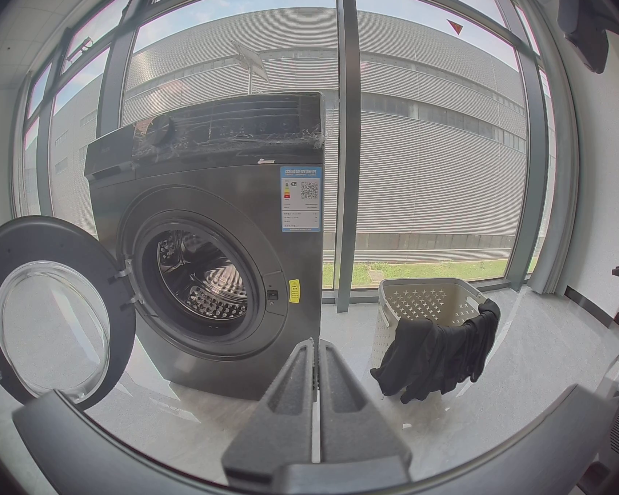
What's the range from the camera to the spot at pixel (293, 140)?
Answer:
261 millimeters
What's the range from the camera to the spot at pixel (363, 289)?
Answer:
1069 millimeters
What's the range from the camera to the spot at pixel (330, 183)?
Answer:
862 millimeters
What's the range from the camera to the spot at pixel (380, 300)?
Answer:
571 millimeters
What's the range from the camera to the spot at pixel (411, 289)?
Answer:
654 millimeters
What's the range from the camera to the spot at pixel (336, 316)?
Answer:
978 millimeters
